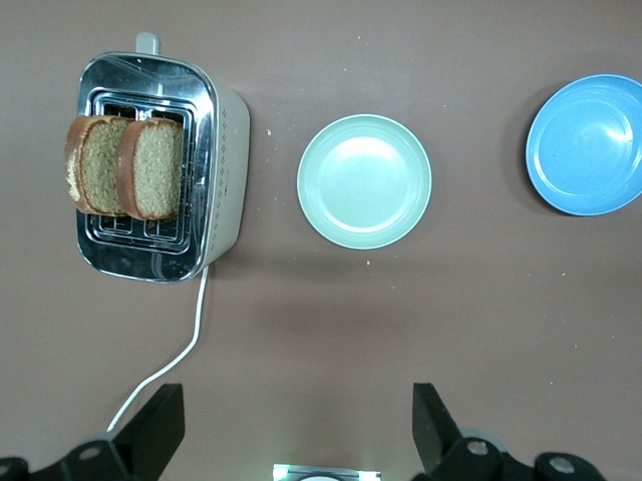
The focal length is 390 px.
the toaster located at column 141, row 84 lateral side ... left
TCP correction for the bread slice located at column 92, row 144 ... left: 8.7 inches; up: 5.6 inches
